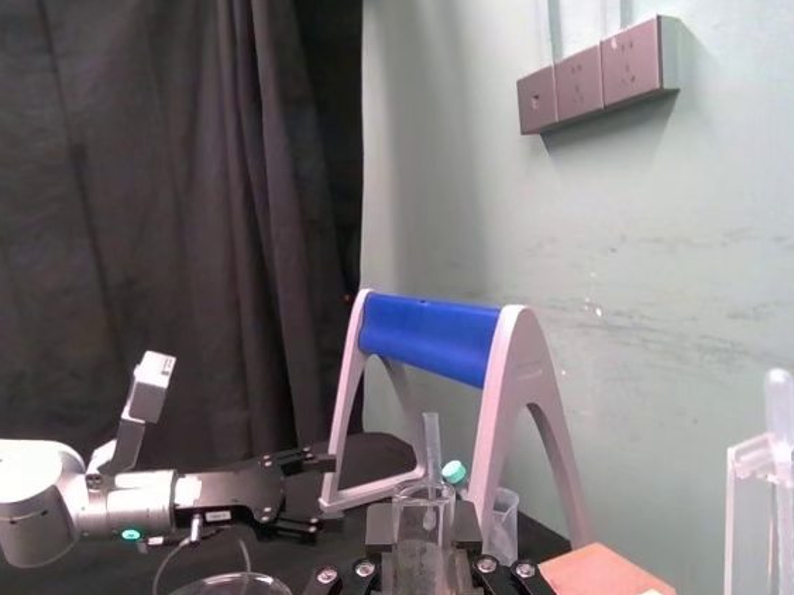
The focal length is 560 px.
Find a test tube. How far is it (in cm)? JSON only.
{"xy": [425, 587], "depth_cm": 14.7}
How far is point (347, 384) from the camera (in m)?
0.687
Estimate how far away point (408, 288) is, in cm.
137.6
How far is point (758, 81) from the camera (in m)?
0.604
